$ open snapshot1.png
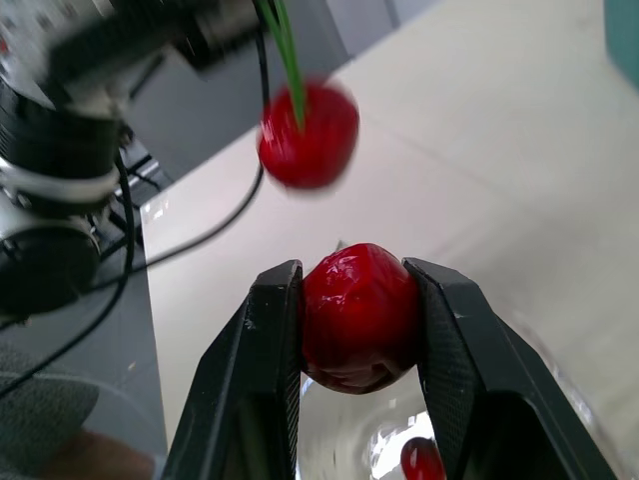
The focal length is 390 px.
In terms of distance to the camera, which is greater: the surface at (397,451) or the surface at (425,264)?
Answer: surface at (397,451)
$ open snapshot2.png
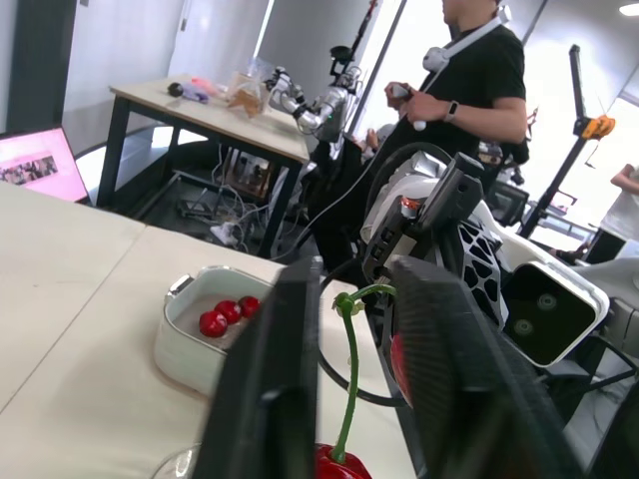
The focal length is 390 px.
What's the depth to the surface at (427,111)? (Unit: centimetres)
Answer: 106.6
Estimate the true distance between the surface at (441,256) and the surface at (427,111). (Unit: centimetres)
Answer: 99.7
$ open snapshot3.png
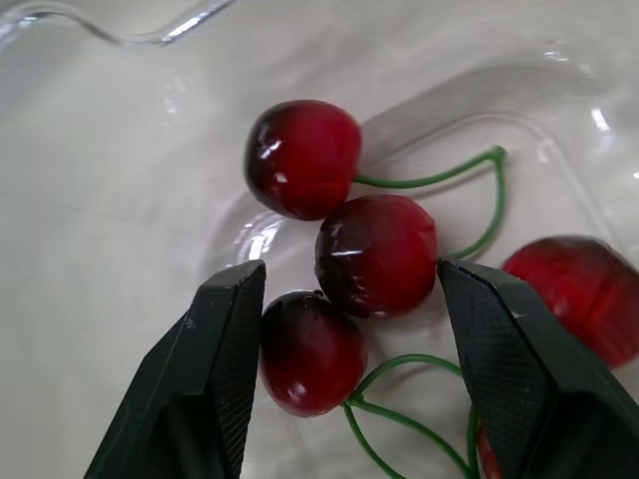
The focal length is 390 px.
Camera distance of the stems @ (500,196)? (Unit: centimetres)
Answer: 10.8
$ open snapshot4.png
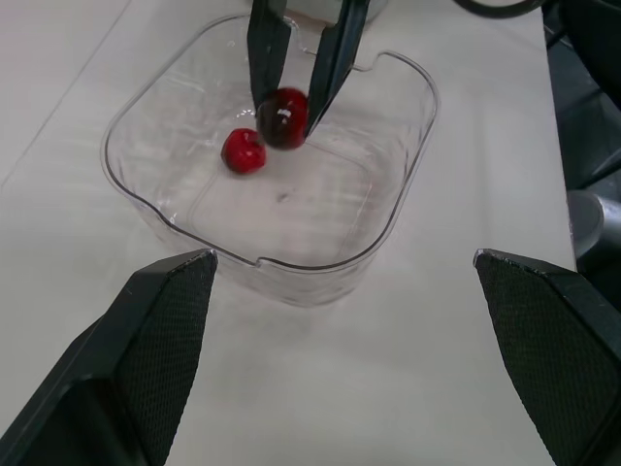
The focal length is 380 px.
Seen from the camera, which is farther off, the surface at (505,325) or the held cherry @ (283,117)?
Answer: held cherry @ (283,117)
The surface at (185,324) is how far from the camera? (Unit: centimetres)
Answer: 7.8
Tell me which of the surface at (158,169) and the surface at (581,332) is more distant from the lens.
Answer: surface at (158,169)
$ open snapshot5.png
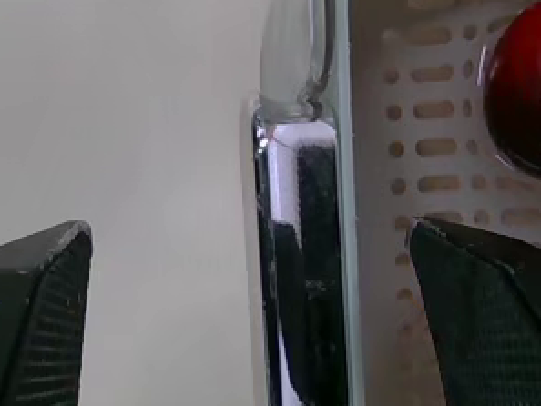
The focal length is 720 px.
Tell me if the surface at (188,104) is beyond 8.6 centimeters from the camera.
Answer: yep
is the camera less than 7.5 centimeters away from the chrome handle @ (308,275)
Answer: nope
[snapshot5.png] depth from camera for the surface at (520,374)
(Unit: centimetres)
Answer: 7.5
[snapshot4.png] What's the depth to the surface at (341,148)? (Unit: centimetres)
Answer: 27.7
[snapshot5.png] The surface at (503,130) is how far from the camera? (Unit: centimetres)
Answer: 13.4
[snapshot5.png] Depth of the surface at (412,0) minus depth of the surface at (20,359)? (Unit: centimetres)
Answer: 8.8
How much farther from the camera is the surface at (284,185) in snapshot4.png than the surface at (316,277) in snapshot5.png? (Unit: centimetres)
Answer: 16.3
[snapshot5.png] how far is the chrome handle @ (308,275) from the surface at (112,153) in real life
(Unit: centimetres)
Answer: 8.0
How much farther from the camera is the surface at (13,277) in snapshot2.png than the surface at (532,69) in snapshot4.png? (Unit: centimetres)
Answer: 11.3
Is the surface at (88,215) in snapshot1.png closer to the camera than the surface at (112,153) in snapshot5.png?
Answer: nope
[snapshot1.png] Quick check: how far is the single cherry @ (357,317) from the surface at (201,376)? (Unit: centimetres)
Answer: 3.1
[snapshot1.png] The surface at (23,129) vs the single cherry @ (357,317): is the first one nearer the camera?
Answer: nope
